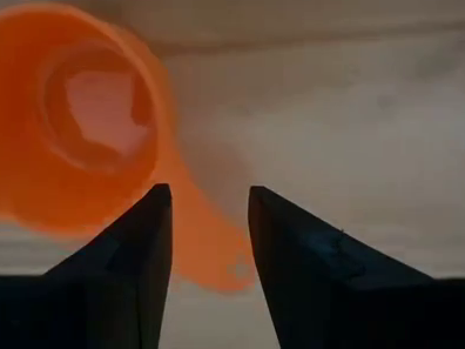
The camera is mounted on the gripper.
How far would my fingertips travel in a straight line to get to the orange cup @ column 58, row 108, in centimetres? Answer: 10.9 cm
